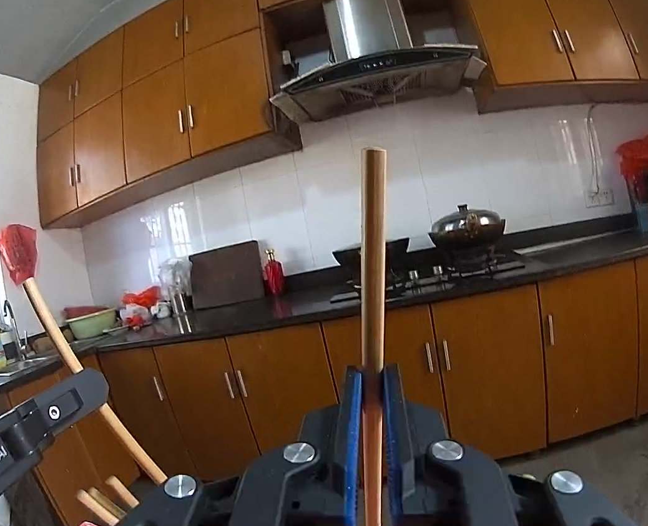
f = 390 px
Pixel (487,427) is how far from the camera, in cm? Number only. 124.6
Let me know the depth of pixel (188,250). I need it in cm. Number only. 210.6
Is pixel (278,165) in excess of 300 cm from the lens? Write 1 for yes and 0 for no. 0
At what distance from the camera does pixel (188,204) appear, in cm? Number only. 209.0
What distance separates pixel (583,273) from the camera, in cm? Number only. 112.2
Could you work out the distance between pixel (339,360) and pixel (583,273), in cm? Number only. 92.6
